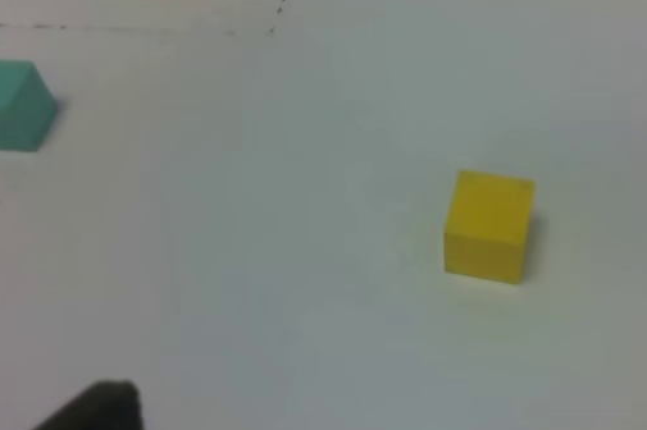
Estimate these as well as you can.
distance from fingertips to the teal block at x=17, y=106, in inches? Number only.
16.6
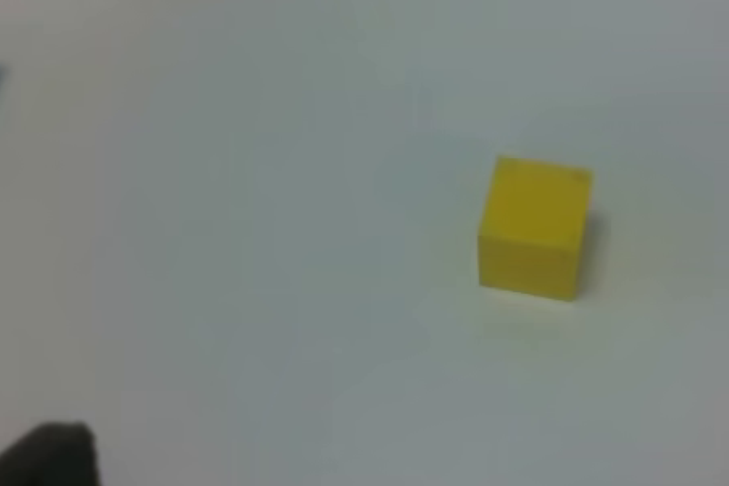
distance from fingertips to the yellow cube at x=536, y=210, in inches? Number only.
11.0
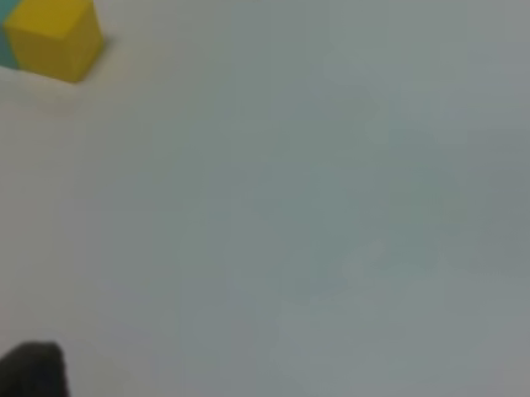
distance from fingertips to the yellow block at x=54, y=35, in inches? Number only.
12.6
